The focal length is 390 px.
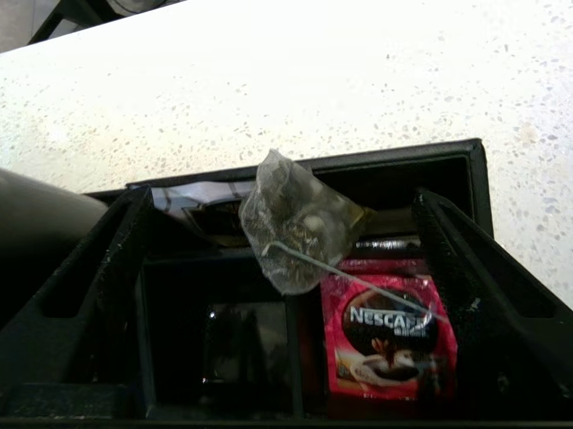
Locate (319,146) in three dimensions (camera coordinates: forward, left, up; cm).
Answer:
(28.3, -2.3, 4.9)

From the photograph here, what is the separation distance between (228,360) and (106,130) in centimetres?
21.6

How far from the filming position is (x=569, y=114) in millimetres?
257

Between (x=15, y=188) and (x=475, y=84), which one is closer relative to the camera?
(x=15, y=188)

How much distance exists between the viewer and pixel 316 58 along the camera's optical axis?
30.0cm

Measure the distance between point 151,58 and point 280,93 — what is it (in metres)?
0.124

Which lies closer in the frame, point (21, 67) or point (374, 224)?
point (374, 224)

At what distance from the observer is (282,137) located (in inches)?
11.37

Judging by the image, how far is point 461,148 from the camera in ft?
0.518

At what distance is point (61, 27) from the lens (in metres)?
1.427

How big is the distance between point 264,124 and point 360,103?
0.232 ft

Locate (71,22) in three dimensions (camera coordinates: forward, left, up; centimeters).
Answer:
(142.9, 82.5, 74.3)

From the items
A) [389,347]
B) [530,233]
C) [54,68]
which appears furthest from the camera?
[54,68]

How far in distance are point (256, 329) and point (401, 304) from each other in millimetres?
98

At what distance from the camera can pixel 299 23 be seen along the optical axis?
0.310 m

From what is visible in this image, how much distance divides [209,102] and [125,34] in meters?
0.118

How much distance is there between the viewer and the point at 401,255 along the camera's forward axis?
186 millimetres

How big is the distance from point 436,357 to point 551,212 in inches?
4.99

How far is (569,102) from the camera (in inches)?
10.18

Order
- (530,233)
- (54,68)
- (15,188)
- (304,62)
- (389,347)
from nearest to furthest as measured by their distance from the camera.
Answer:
(15,188), (389,347), (530,233), (304,62), (54,68)

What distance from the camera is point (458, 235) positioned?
4.05 inches

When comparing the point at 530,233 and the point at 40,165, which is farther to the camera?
the point at 40,165

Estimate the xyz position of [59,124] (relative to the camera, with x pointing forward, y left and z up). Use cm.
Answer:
(32.8, 20.1, 8.0)
